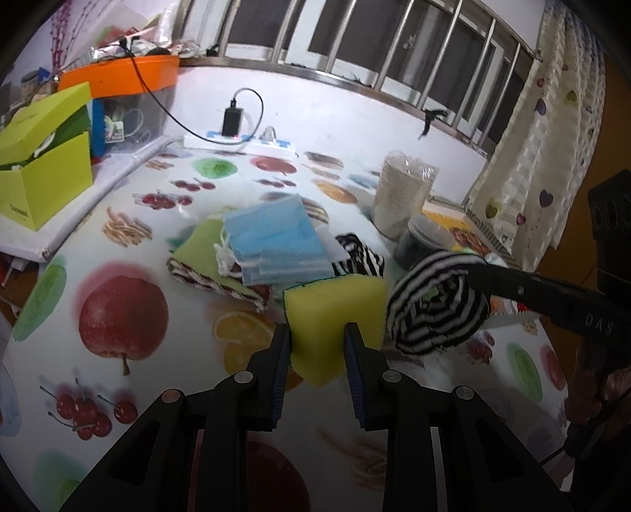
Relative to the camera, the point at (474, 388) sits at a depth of 19.1 centimeters.
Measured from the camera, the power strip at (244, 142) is 46.2 centimeters away.
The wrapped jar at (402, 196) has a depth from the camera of 31.2 centimeters.
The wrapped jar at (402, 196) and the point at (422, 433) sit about 31.3 centimeters from each other.
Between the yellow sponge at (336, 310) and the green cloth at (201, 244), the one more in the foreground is the yellow sponge.
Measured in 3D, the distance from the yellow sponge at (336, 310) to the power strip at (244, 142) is 48.6 centimeters.
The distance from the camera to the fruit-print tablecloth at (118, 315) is 14.5 centimeters.
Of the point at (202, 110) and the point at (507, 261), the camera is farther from the point at (202, 110).
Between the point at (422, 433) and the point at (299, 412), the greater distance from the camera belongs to the point at (299, 412).
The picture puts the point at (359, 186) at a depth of 48.9 centimeters.
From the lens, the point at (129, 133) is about 35.4 centimeters away.
